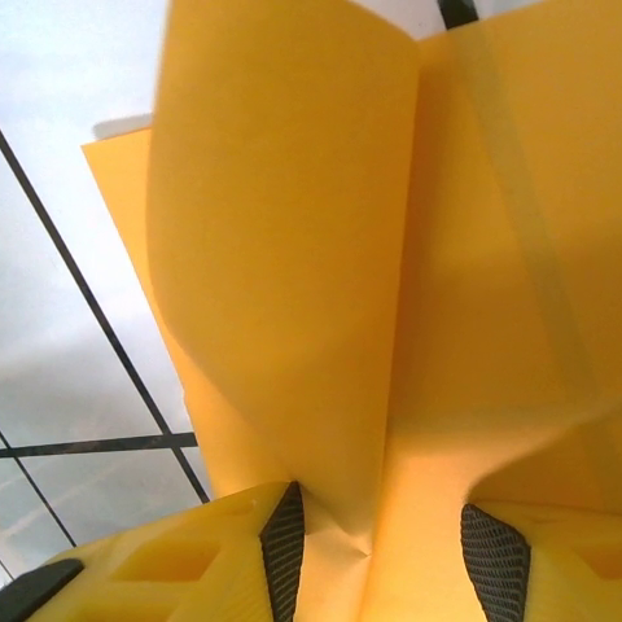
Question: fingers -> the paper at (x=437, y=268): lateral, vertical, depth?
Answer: right by 5 mm; up by 48 mm; back by 5 mm

